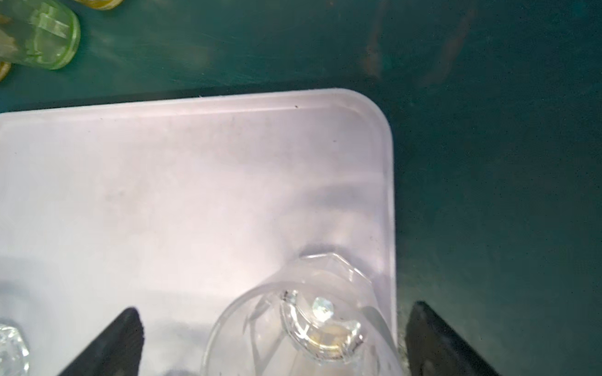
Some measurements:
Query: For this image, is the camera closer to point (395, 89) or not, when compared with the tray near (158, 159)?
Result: Yes
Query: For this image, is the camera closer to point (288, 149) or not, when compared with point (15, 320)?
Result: Yes
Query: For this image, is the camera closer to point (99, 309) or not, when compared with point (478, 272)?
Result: No
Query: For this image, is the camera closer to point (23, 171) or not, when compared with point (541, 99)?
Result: No
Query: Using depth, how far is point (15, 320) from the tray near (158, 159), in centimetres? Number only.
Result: 20.4
